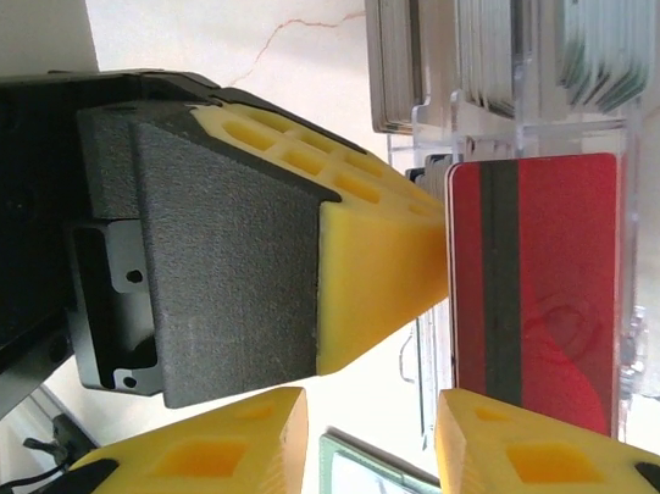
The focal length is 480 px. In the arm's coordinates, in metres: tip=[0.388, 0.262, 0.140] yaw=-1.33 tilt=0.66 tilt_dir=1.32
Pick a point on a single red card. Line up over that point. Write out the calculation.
Single red card: at (534, 288)
Spot straight below the gripper: (545, 277)
Offset right in the picture ≈ 0.026 m (as if seen from straight overhead; perspective puts the point's pixel left of the landing spot)
Offset up in the picture ≈ 0.025 m (as if seen from straight overhead; perspective puts the point's pixel below the landing spot)
Picture right, in the arm's axes = (cos(yaw), sin(yaw)) = (cos(-1.33), sin(-1.33)) = (0.238, -0.971)
Picture up, in the arm's axes = (-sin(yaw), cos(yaw)) = (0.971, 0.238)
Move = offset right × picture right + offset up × picture up = 0.026 × (0.238, -0.971) + 0.025 × (0.971, 0.238) = (0.030, -0.019) m
Target = tip + move = (0.388, 0.262) + (0.030, -0.019) = (0.418, 0.243) m
Distance to move = √(0.030² + (-0.019)²) = 0.036 m
Lined up to begin with (within 0.02 m)? 0.036 ≥ 0.02, so no
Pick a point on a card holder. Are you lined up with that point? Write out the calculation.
Card holder: at (370, 487)
Spot straight below the gripper: (545, 277)
Offset right in the picture ≈ -0.087 m
Offset up in the picture ≈ -0.136 m
Picture right, in the arm's axes = (cos(yaw), sin(yaw)) = (cos(-1.33), sin(-1.33)) = (0.238, -0.971)
Picture up, in the arm's axes = (-sin(yaw), cos(yaw)) = (0.971, 0.238)
Move = offset right × picture right + offset up × picture up = -0.087 × (0.238, -0.971) + (-0.136) × (0.971, 0.238) = (-0.153, 0.052) m
Target = tip + move = (0.388, 0.262) + (-0.153, 0.052) = (0.235, 0.314) m
Distance to move = √((-0.153)² + 0.052²) = 0.162 m
Lined up (within 0.02 m)? 0.162 ≥ 0.02, so no
